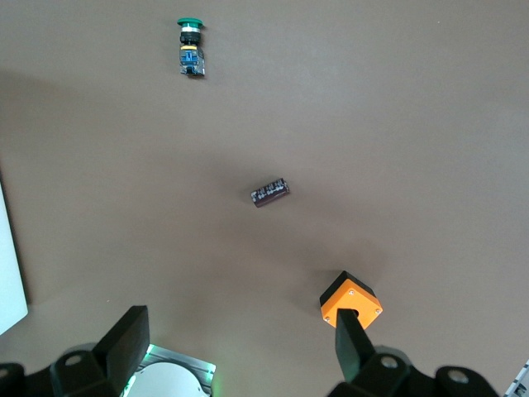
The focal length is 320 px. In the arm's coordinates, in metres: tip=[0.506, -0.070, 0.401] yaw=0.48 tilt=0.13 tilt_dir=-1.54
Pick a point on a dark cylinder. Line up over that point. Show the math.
Dark cylinder: at (270, 192)
Spot straight below the gripper: (271, 179)
Offset right in the image ≈ -0.001 m
Offset up in the image ≈ -0.017 m
Image right, in the arm's axes = (cos(yaw), sin(yaw)) = (cos(0.48), sin(0.48)) = (0.887, 0.462)
Image up, in the arm's axes = (-sin(yaw), cos(yaw)) = (-0.462, 0.887)
Move = offset right × image right + offset up × image up = -0.001 × (0.887, 0.462) + (-0.017) × (-0.462, 0.887) = (0.007, -0.016) m
Goal = tip + move = (0.506, -0.070) + (0.007, -0.016) = (0.513, -0.086) m
Distance to move = √(0.007² + (-0.016)²) = 0.017 m
Lined up before the move (within 0.02 m)? 0.017 < 0.02, so yes
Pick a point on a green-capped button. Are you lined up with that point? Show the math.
Green-capped button: at (190, 50)
Spot straight below the gripper: (271, 179)
Offset right in the image ≈ -0.118 m
Offset up in the image ≈ 0.204 m
Image right, in the arm's axes = (cos(yaw), sin(yaw)) = (cos(0.48), sin(0.48)) = (0.887, 0.462)
Image up, in the arm's axes = (-sin(yaw), cos(yaw)) = (-0.462, 0.887)
Move = offset right × image right + offset up × image up = -0.118 × (0.887, 0.462) + 0.204 × (-0.462, 0.887) = (-0.199, 0.126) m
Goal = tip + move = (0.506, -0.070) + (-0.199, 0.126) = (0.307, 0.056) m
Distance to move = √((-0.199)² + 0.126²) = 0.236 m
Lined up (within 0.02 m)? 0.236 ≥ 0.02, so no
